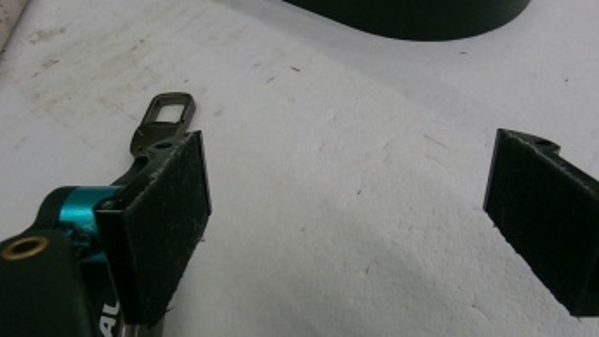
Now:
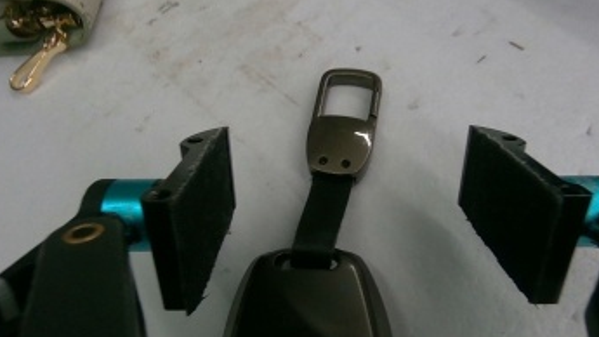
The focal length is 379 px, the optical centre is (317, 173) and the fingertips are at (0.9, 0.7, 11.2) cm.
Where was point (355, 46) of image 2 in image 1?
[184, 79]
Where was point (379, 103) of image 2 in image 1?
[192, 113]
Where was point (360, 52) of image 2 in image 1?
[187, 83]
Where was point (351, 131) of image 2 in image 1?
[165, 131]
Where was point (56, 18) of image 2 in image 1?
out of view
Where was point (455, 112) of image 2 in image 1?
[247, 115]
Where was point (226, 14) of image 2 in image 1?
[94, 65]
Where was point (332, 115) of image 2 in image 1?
[155, 122]
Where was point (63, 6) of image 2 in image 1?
out of view
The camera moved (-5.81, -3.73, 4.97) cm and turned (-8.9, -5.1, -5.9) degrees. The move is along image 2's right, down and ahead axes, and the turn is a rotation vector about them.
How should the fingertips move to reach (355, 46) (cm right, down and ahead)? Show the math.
Match in image 1: (184, 79)
Lens distortion: small
With the camera's turn undone = (184, 79) rotated by (8.9, 5.1, 5.9) degrees = (228, 5)
Parallax in x = 228 - 355 = -127 px
Pixels from centre = 228 - 317 = -89 px
Depth = (focal length * move right - pixels from centre * move ahead) / parallax = (379 * (-5.81) - (-89) * 4.97) / (-127) = (-2201.99 - (-442.33)) / (-127) = -1759.66 / (-127) = 13.9 cm
Right of the camera = (x - centre x) * depth / focal length = (355 - 317) * 13.9 / 379 = 1.4 cm
Down from the camera = (y - centre y) * depth / focal length = (46 - 173) * 13.9 / 379 = -4.7 cm
Offset = (right, down, depth) - fingertips = (1.4, -4.7, 13.9) - (0.9, 0.7, 11.2) = (0.5, -5.4, 2.7) cm
Is that point where the fingertips would close? no
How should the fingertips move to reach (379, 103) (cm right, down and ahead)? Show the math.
Match in image 1: (192, 113)
Lens distortion: small
With the camera's turn undone = (192, 113) rotated by (8.9, 5.1, 5.9) degrees = (234, 42)
Parallax in x = 234 - 379 = -145 px
Pixels from centre = 234 - 317 = -83 px
Depth = (focal length * move right - pixels from centre * move ahead) / parallax = (379 * (-5.81) - (-83) * 4.97) / (-145) = (-2201.99 - (-412.51)) / (-145) = -1789.48 / (-145) = 12.3 cm
Right of the camera = (x - centre x) * depth / focal length = (379 - 317) * 12.3 / 379 = 2.0 cm
Down from the camera = (y - centre y) * depth / focal length = (103 - 173) * 12.3 / 379 = -2.3 cm
Offset = (right, down, depth) - fingertips = (2.0, -2.3, 12.3) - (0.9, 0.7, 11.2) = (1.1, -3.0, 1.1) cm
Is that point where the fingertips would close? no
